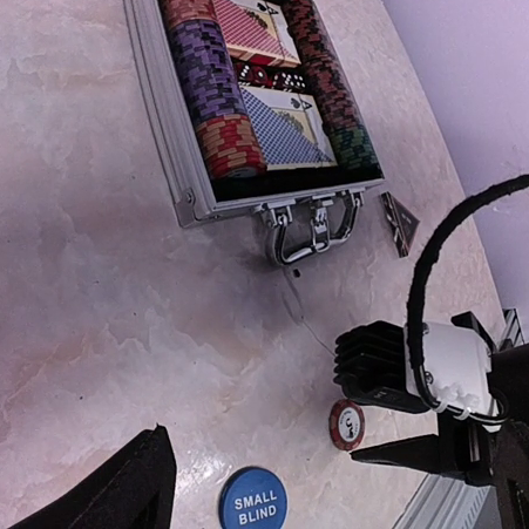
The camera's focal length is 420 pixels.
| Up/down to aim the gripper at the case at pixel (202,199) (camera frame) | up |
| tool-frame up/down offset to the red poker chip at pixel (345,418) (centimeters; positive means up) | -14.9 |
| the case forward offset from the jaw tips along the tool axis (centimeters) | 13.6 |
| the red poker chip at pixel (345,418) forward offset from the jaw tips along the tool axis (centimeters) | 13.9 |
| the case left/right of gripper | left |
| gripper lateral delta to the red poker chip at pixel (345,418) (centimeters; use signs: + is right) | +1.2 |
